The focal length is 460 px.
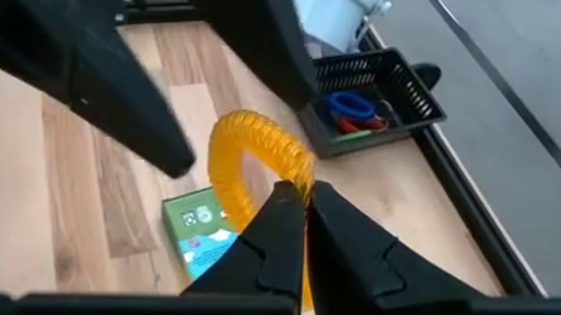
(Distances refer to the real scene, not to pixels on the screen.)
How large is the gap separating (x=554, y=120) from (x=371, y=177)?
1.88 m

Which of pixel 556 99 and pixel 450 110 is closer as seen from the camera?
pixel 450 110

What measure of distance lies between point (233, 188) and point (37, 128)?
371mm

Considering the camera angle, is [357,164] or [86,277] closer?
[86,277]

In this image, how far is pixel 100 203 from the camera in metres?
0.41

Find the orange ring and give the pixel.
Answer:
(256, 157)

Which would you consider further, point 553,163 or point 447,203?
point 553,163

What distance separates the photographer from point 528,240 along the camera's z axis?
5.313ft

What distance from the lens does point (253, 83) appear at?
54.5 cm

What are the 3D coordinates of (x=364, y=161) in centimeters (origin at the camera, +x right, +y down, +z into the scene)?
(9.3, 0.4, 52.3)

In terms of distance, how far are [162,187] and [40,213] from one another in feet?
0.35

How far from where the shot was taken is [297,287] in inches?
2.52

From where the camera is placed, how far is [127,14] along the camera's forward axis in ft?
1.73

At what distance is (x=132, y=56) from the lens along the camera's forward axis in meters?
0.10

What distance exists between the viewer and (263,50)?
0.442 feet

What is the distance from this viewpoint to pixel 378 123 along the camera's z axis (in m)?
0.55

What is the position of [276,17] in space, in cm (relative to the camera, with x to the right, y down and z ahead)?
(-0.1, -3.9, 12.6)

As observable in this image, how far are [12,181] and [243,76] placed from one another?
10.61 inches
